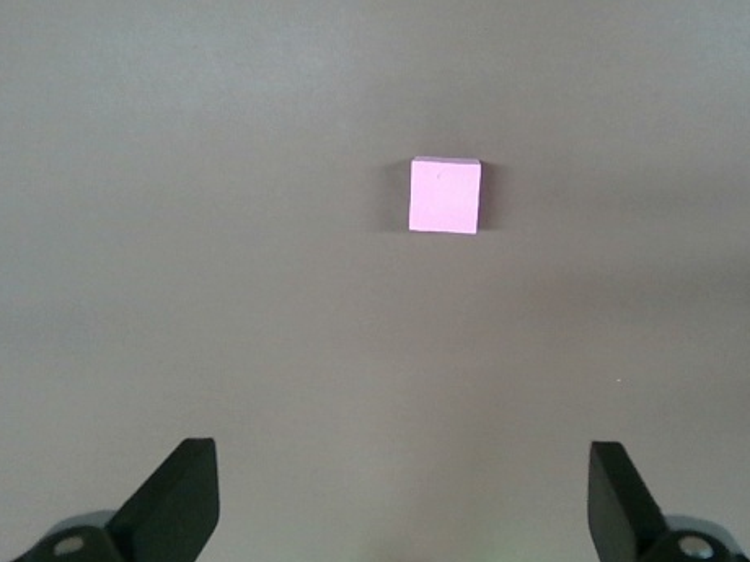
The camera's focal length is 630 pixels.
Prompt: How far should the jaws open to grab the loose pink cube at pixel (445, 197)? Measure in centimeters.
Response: Approximately 6.2cm.

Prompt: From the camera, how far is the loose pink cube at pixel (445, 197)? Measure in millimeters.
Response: Its depth is about 557mm.

